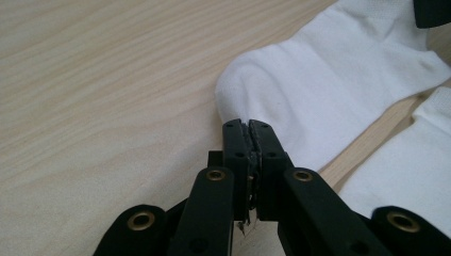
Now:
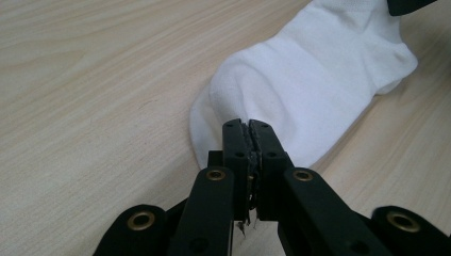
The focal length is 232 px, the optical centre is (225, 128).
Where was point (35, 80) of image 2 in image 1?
[115, 188]
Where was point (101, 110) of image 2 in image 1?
hidden
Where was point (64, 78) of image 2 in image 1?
[149, 185]
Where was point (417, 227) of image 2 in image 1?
on the gripper
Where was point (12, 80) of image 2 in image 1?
[89, 188]
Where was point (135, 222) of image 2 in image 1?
on the gripper
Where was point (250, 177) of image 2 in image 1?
on the gripper
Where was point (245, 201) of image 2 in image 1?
on the gripper
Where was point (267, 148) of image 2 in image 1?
on the gripper
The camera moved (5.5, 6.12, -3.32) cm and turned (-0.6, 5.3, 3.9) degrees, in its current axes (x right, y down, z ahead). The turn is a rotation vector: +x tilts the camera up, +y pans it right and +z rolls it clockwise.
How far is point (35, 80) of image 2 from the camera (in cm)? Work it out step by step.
Match in image 1: (115, 188)
Lens distortion: small
Without the rotation = (115, 188) rotated by (0.6, -5.3, -3.9) degrees = (92, 197)
Disparity in y = 197 − 80 = 117 px
Pixels from centre = 197 − 128 = 69 px
Depth = (focal length × move down − pixels from centre × move ahead) / disparity = (232 × 6.12 − 69 × (-3.32)) / 117 = (1419.84 − (-229.08)) / 117 = 1648.92 / 117 = 14.1 cm
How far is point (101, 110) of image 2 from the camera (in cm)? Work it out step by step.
Match in image 1: hidden, so can't triangulate
Depth ≈ 13.8 cm
